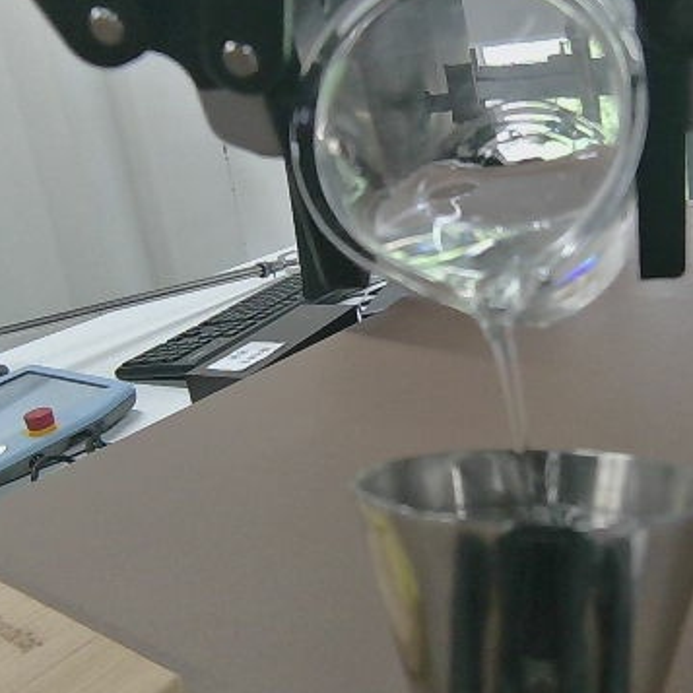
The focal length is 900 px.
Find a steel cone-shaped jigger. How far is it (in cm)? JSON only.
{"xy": [536, 571], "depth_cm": 9.5}
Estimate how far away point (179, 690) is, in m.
0.413
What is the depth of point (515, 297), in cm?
14.2
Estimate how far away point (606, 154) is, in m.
0.135
